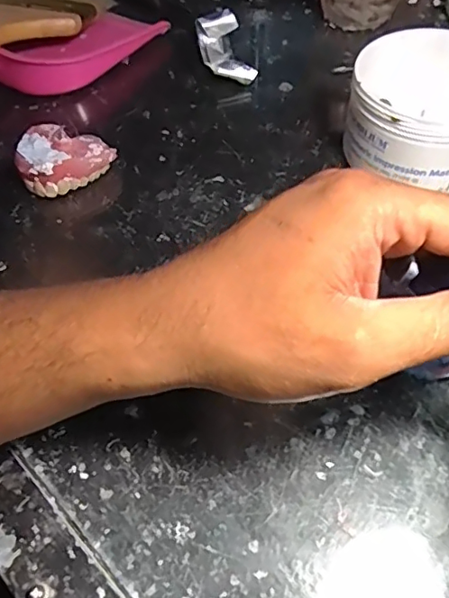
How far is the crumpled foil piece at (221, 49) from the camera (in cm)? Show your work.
Opposite edges: (214, 11), (244, 85)
True size ≈ 6.3 cm
Size in the image = √((244 - 214)² + (85 - 11)²) = 80 px
Focal length ≈ 560 px
Depth = focal length · true size / size in the image = 560 · 6.3 / 80 = 44.1 cm
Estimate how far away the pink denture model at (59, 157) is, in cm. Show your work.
Opposite edges: (13, 158), (116, 158)
True size ≈ 6.9 cm
Size in the image = 116 - 13 = 103 px
Depth = focal length · true size / size in the image = 560 · 6.9 / 103 = 37.5 cm
